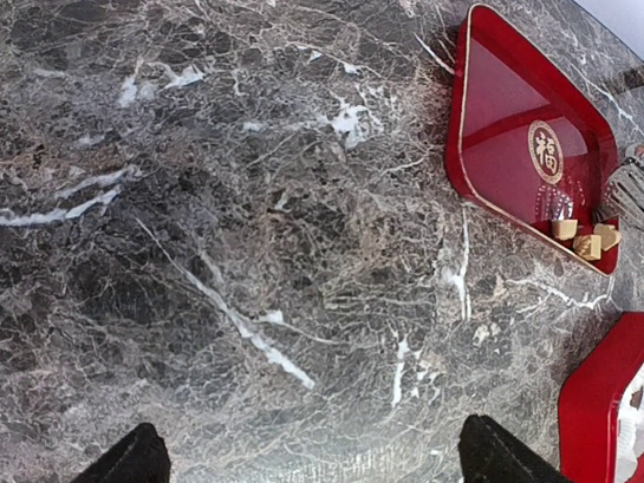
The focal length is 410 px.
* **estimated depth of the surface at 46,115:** 14.8 cm
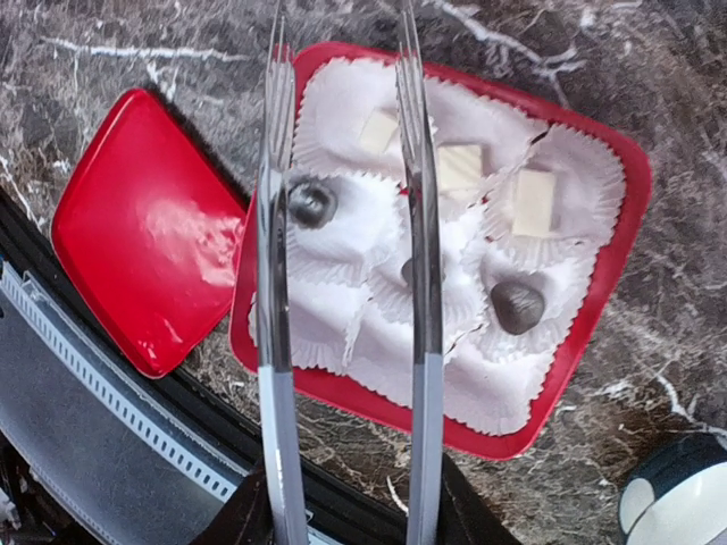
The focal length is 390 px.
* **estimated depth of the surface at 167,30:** 23.4 cm
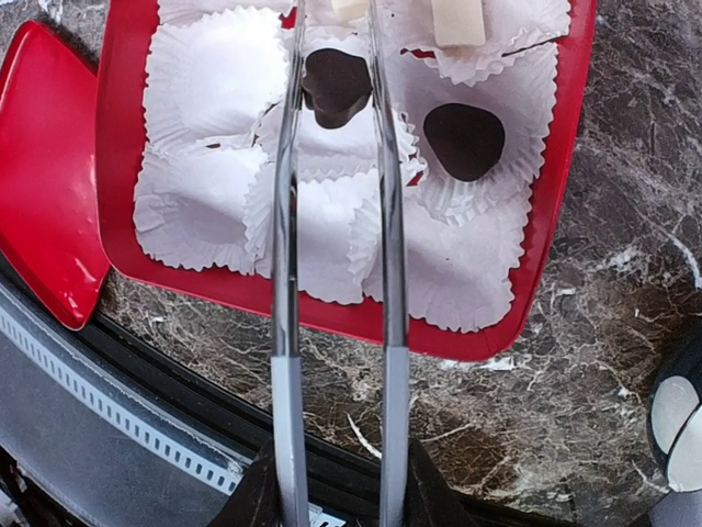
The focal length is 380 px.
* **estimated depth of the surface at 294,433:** 7.3 cm
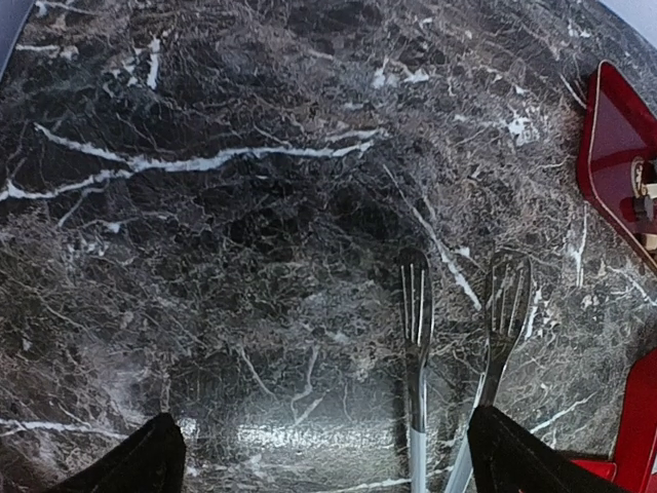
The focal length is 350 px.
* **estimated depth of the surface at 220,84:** 19.6 cm
